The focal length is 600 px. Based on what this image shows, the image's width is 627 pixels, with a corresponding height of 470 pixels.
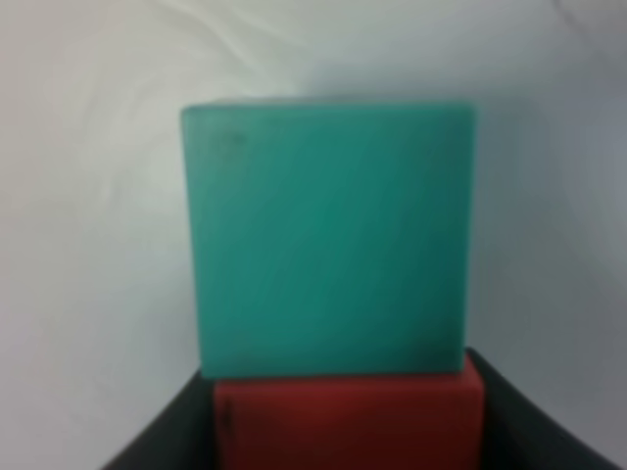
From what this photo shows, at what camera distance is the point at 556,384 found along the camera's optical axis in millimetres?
99

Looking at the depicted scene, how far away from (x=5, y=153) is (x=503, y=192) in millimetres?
138

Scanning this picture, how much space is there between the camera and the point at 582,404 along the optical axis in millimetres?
92

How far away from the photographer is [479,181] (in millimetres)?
164

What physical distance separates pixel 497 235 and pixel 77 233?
119 mm

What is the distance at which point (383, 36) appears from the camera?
16.1 centimetres

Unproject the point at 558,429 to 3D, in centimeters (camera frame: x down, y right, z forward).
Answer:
(3.2, 4.0, 10.0)

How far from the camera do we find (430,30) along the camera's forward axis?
0.524 feet

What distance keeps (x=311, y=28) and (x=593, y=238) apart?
0.316 ft

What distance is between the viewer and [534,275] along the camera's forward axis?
16.9 centimetres

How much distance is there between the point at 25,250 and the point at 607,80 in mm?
168

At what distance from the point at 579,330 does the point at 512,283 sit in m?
0.024

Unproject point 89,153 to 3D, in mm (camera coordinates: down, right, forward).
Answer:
(-23, -63, 167)

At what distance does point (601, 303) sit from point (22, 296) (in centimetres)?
16.6

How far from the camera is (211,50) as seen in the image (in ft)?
0.532

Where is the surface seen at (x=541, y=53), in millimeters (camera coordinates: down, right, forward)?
(-48, 59, 159)

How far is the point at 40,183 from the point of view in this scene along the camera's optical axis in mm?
169

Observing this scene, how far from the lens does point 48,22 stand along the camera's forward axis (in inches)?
6.30
